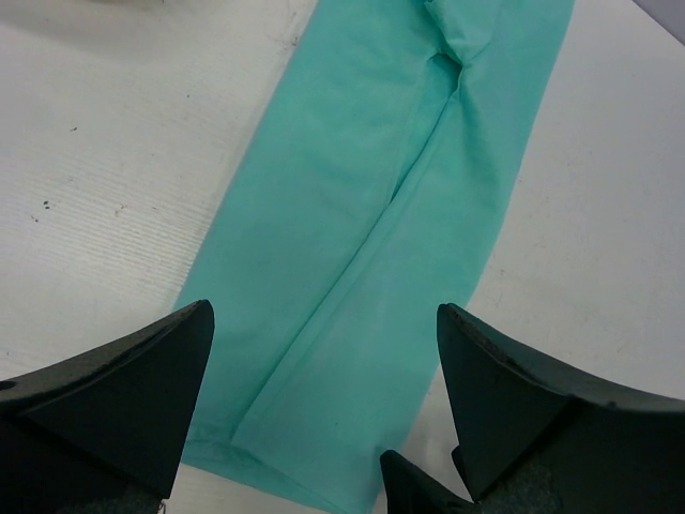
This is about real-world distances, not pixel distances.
Q: distance the spot at pixel (660, 379) and the spot at pixel (615, 129)
Tell me briefly.
A: Just about 11.2 inches.
Q: Measured from the camera, is the spot at pixel (440, 394) farther than the spot at pixel (655, 359)? Answer yes or no.
A: No
Q: Which sits further from the lens, the spot at pixel (660, 379) or the spot at pixel (380, 458)? Answer in a sentence.
A: It would be the spot at pixel (660, 379).
Q: Camera-to-spot at pixel (615, 129) range? Tell me briefly.
A: 18.4 inches from the camera.
Q: So how far is the spot at pixel (440, 394) from the spot at pixel (138, 29)? Tell me briefly.
A: 13.9 inches or so.
